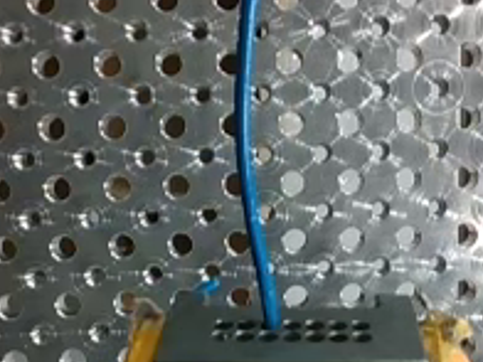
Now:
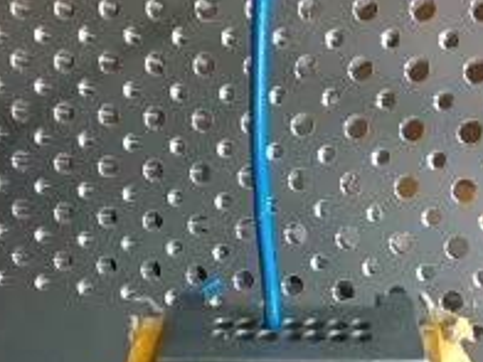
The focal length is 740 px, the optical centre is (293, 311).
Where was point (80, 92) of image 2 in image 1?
out of view
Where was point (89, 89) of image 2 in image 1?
out of view
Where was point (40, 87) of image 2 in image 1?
out of view
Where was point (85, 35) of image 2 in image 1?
out of view
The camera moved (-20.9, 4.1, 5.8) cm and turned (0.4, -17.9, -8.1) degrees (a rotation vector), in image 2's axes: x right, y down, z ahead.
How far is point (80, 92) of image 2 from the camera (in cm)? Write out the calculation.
Match in image 1: out of view, so can't triangulate
Estimated depth ~ 30.1 cm
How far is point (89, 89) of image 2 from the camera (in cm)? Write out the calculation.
Match in image 1: out of view, so can't triangulate
Estimated depth ~ 30.3 cm
